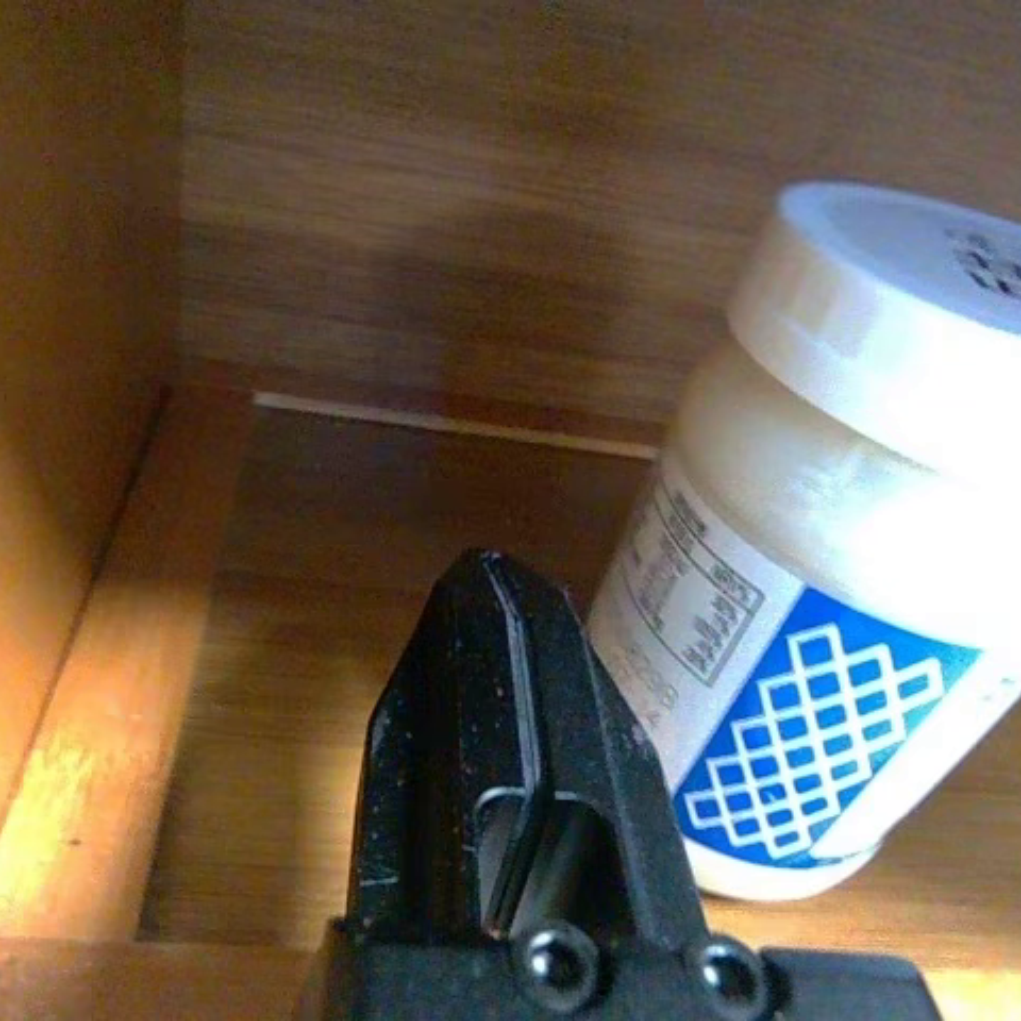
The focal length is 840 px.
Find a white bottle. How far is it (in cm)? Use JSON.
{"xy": [864, 551], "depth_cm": 11.0}
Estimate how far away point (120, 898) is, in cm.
12.1
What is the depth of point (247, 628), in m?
0.172
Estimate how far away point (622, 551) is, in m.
0.147
